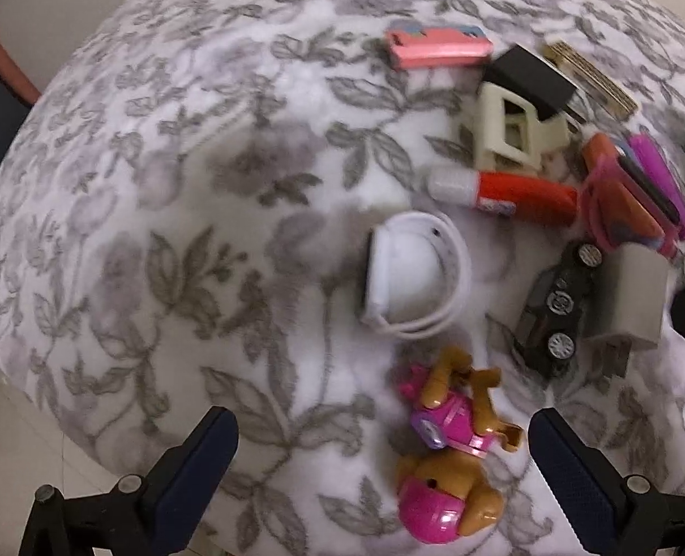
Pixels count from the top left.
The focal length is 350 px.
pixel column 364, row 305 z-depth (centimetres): 14
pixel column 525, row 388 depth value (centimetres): 14
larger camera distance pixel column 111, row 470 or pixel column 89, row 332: pixel column 89, row 332
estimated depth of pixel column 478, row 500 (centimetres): 10
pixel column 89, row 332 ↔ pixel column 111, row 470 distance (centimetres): 9
